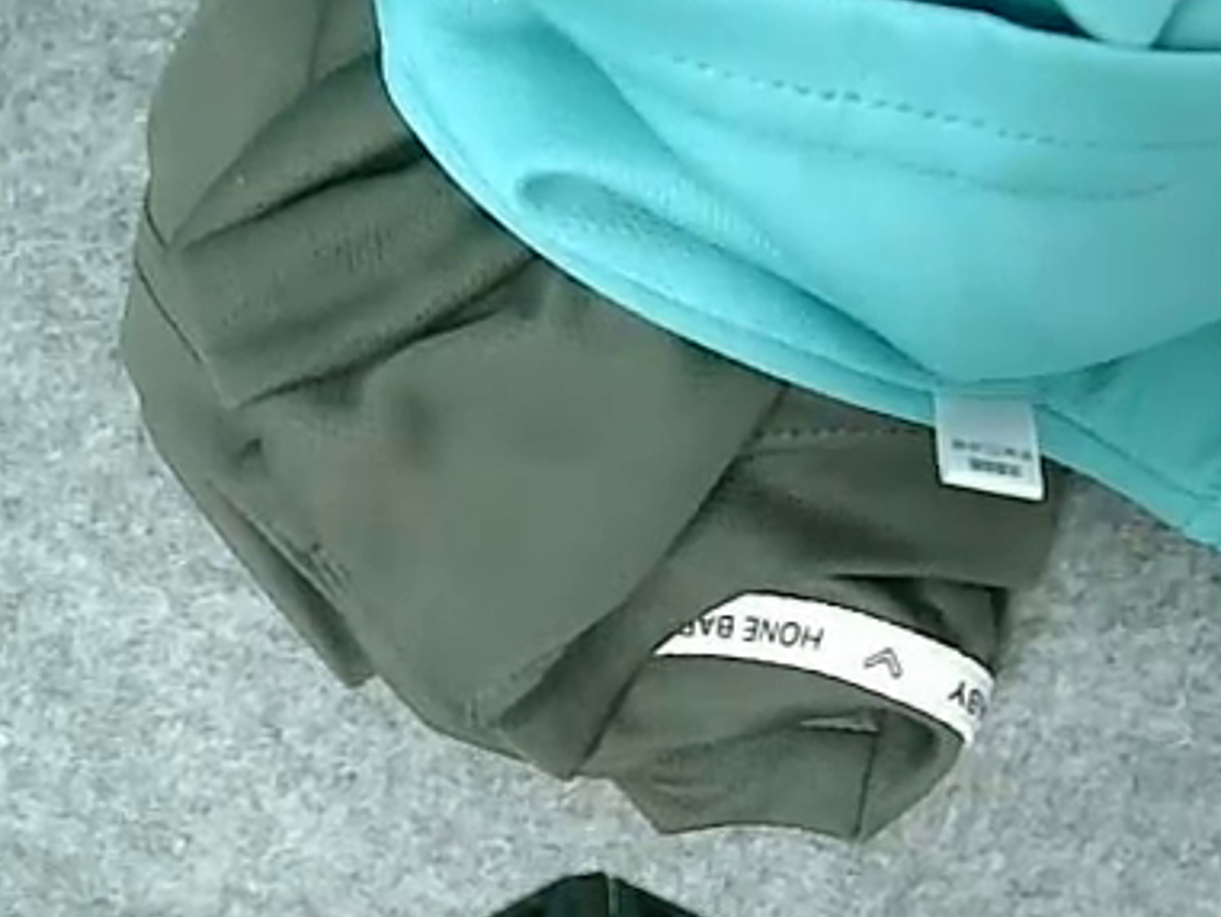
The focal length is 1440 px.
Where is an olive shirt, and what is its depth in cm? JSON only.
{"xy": [507, 479], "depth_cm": 18.5}
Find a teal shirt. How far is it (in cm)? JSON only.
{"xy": [953, 126], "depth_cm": 15.0}
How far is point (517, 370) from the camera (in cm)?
18.0
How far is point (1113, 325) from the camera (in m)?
0.18
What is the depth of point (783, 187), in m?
0.16
